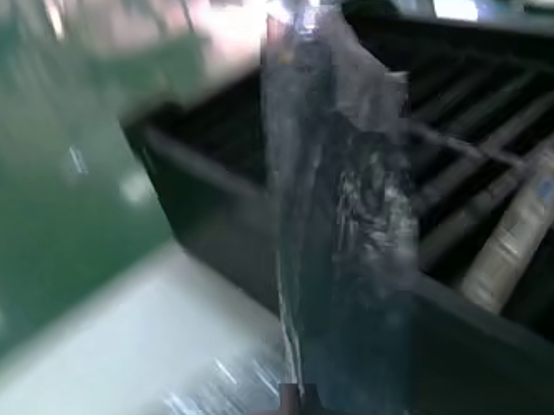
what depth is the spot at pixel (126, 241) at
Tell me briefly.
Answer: The estimated depth of the spot at pixel (126, 241) from the camera is 218.3 cm.
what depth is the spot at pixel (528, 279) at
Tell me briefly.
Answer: The estimated depth of the spot at pixel (528, 279) from the camera is 40.8 cm.
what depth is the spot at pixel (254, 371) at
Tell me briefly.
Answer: The estimated depth of the spot at pixel (254, 371) from the camera is 52.8 cm.
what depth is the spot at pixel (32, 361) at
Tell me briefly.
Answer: The estimated depth of the spot at pixel (32, 361) from the camera is 62.7 cm.
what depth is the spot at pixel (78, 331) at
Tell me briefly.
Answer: The estimated depth of the spot at pixel (78, 331) from the camera is 64.7 cm.
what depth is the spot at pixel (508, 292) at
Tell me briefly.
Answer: The estimated depth of the spot at pixel (508, 292) from the camera is 39.4 cm.
